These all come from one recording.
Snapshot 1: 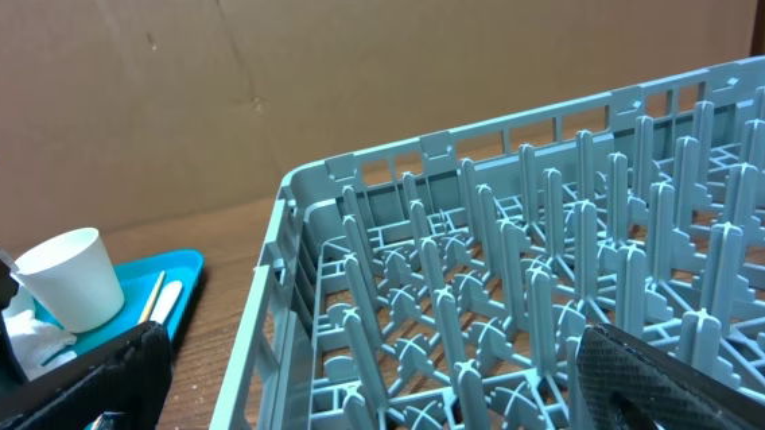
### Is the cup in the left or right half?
left

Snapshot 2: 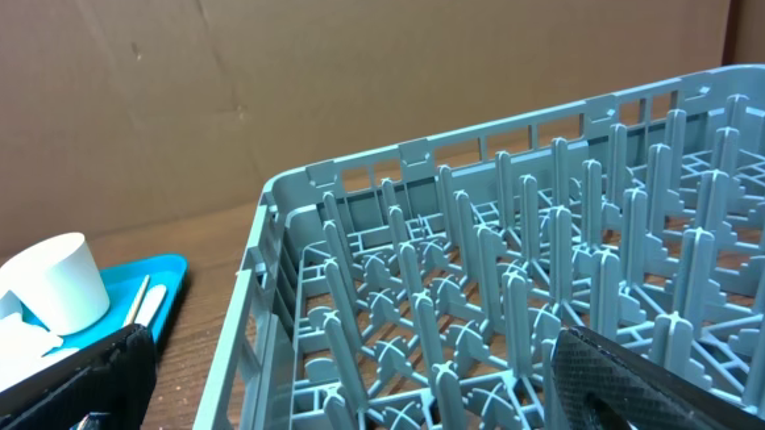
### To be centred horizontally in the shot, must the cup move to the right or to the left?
right

